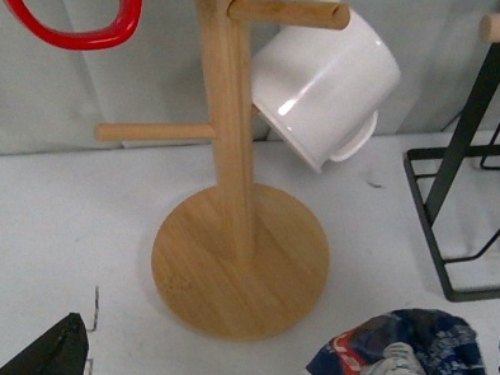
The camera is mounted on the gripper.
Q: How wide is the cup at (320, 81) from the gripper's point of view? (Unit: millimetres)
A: About 66 millimeters.
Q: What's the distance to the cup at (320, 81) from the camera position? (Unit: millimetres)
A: About 245 millimeters.
